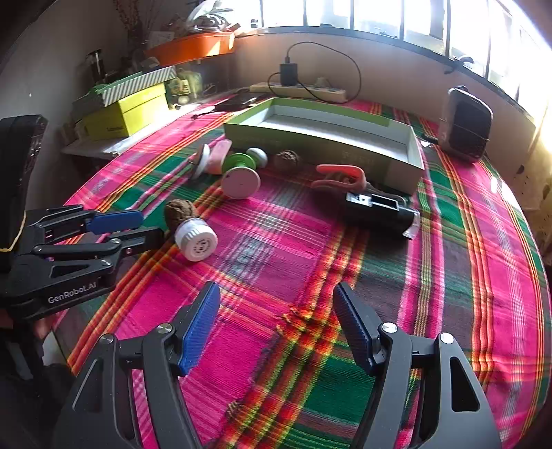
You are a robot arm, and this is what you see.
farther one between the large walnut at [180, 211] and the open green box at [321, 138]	the open green box
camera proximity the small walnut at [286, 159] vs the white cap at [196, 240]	the white cap
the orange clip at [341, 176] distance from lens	7.1 inches
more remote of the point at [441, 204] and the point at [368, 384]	the point at [441, 204]
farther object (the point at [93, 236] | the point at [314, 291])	the point at [93, 236]
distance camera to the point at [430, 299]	4.7 inches
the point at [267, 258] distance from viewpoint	5.9 inches
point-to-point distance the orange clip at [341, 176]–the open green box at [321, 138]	2.1 inches
